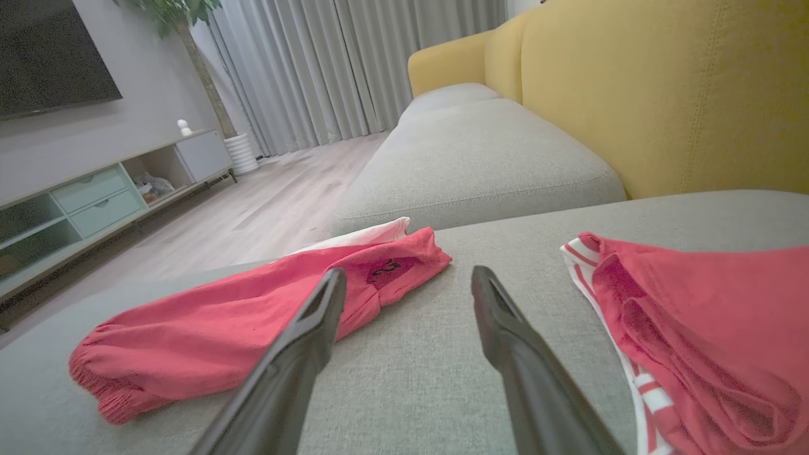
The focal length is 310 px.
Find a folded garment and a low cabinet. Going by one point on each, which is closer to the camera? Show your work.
Folded garment: at (221, 322), depth ≈ 23.8 cm
Low cabinet: at (95, 196), depth ≈ 169.9 cm
Depths: 23.8 < 169.9
Closer to the camera: folded garment
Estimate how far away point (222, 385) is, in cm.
20.4
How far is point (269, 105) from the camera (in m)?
3.445
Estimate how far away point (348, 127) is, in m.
3.486
